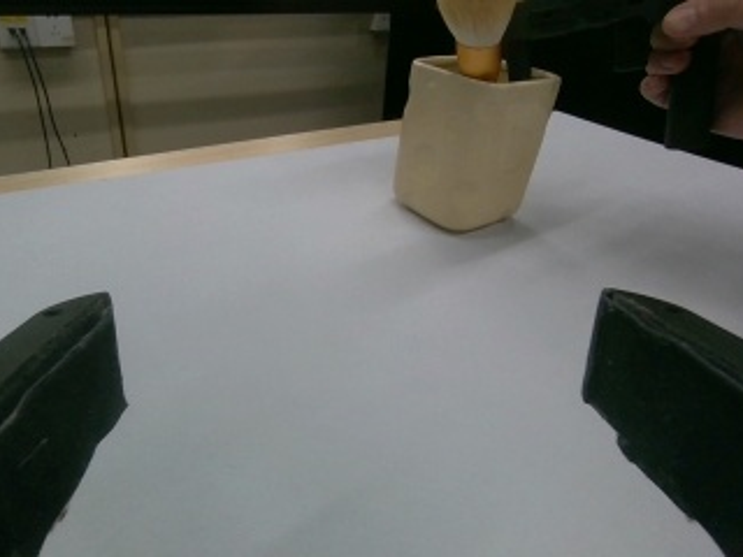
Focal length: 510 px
> To grasp the cup at pixel (472,145), what opening width is needed?
~9.7cm.
